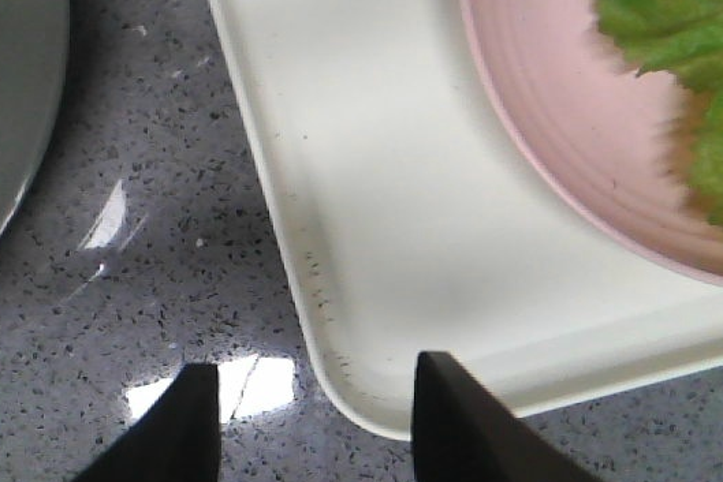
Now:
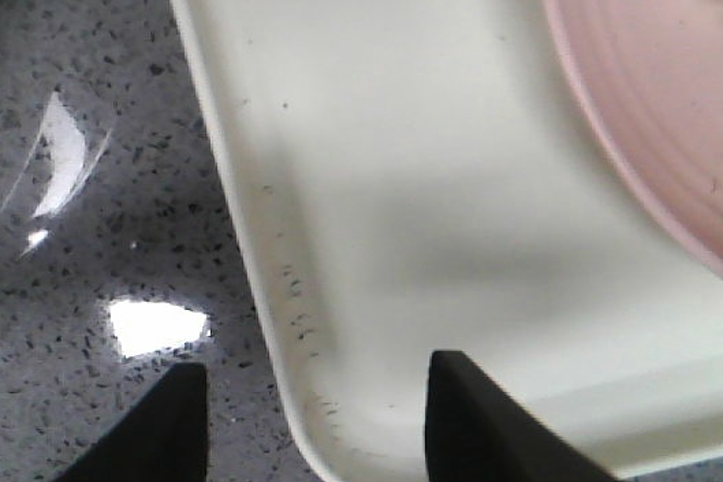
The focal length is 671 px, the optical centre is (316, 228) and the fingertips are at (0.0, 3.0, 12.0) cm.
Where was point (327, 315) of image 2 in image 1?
[339, 290]
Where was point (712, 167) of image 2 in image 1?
[612, 172]
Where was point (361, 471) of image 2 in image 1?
[367, 406]
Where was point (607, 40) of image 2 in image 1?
[527, 83]
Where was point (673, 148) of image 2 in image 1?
[581, 157]
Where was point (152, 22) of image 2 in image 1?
[212, 84]
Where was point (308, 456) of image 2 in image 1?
[327, 391]
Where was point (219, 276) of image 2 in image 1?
[259, 263]
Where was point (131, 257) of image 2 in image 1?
[195, 250]
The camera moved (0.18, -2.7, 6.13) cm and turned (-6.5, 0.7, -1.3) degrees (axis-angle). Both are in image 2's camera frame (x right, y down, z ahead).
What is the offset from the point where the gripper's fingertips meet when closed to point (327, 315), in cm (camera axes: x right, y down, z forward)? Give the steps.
Match in image 1: (339, 290)
Lens distortion: small
With the camera's turn undone = (339, 290) rotated by (6.5, -0.7, 1.3) degrees = (330, 214)
Disparity in y = 214 − 315 = -101 px
Pixels from centre = 214 − 228 = -14 px
Depth = (focal length × move down − pixels from centre × move ahead) ÷ disparity = (671 × (-2.7) − (-14) × 6.13) ÷ (-101) = (-1811.7 − (-85.82)) ÷ (-101) = -1725.88 ÷ (-101) = 17.1 cm
Right of the camera = (x − centre x) × depth ÷ focal length = (327 − 316) × 17.1 ÷ 671 = 0.3 cm
Down from the camera = (y − centre y) × depth ÷ focal length = (315 − 228) × 17.1 ÷ 671 = 2.2 cm
From the fingertips = (right, down, depth) − fingertips = (0.3, 2.2, 17.1) − (0.0, 3.0, 12.0) = (0.3, -0.8, 5.1) cm
Between the fingers? no
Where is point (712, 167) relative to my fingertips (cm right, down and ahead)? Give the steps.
Match in image 1: (612, 172)
Lens distortion: small
With the camera's turn undone = (612, 172) rotated by (6.5, -0.7, 1.3) degrees = (609, 102)
Disparity in x = 609 − 712 = -103 px
Pixels from centre = 609 − 316 = 293 px
Depth = (focal length × move right − pixels from centre × move ahead) ÷ disparity = (671 × 0.18 − 293 × 6.13) ÷ (-103) = (120.78 − 1796.09) ÷ (-103) = -1675.31 ÷ (-103) = 16.3 cm
Right of the camera = (x − centre x) × depth ÷ focal length = (712 − 316) × 16.3 ÷ 671 = 9.6 cm
Down from the camera = (y − centre y) × depth ÷ focal length = (167 − 228) × 16.3 ÷ 671 = -1.5 cm
From the fingertips = (right, down, depth) − fingertips = (9.6, -1.5, 16.3) − (0.0, 3.0, 12.0) = (9.6, -4.5, 4.3) cm
Between the fingers? no
